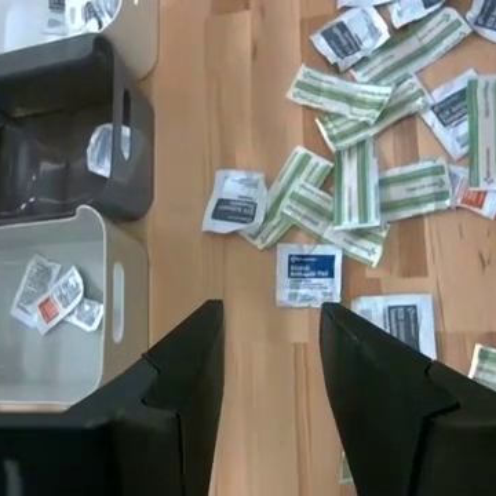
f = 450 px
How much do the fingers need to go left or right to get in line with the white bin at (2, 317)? 0.229 m left.
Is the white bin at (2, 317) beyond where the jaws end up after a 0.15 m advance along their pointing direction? Yes.
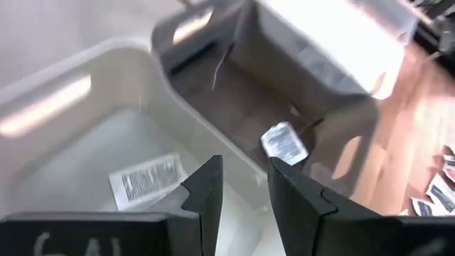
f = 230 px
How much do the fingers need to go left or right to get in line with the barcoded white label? 0.082 m left.
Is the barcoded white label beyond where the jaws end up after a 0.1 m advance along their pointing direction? No.
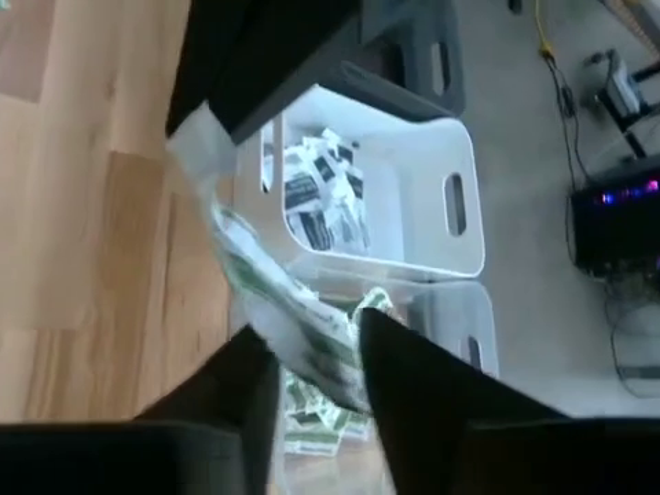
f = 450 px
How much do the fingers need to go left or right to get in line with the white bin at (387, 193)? 0.087 m right.
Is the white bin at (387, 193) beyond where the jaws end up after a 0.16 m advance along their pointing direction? Yes.
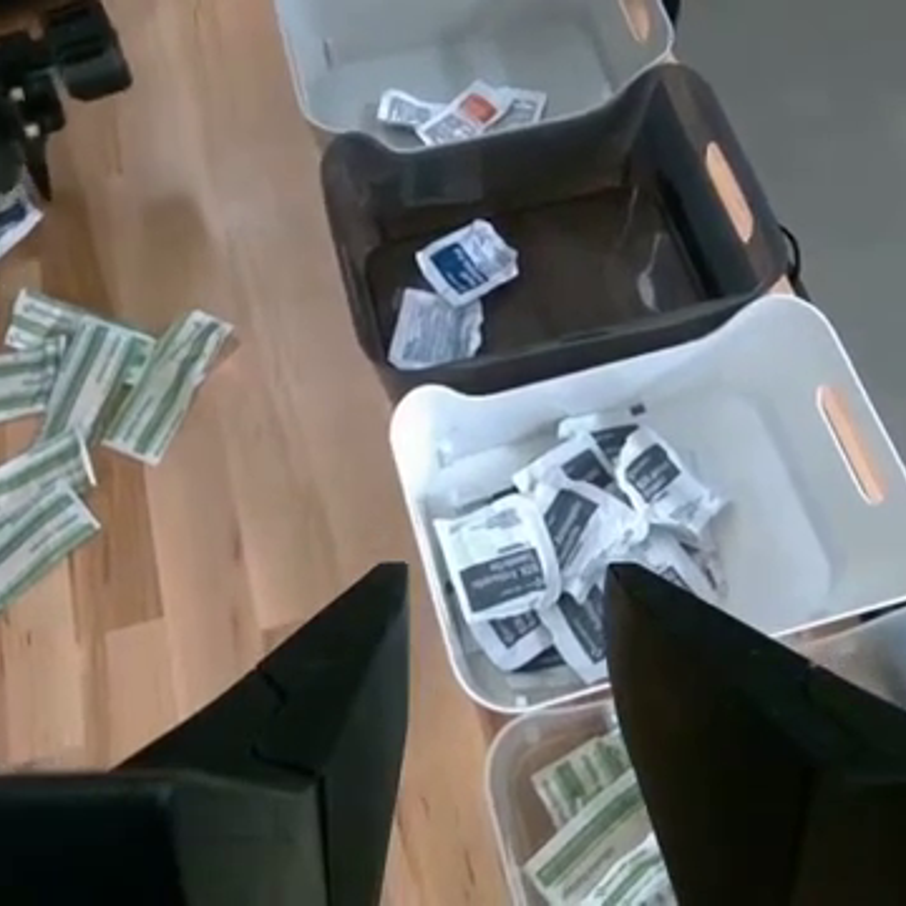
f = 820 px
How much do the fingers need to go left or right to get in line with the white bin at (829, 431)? 0.161 m right.
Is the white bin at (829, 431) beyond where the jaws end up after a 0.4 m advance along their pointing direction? No.
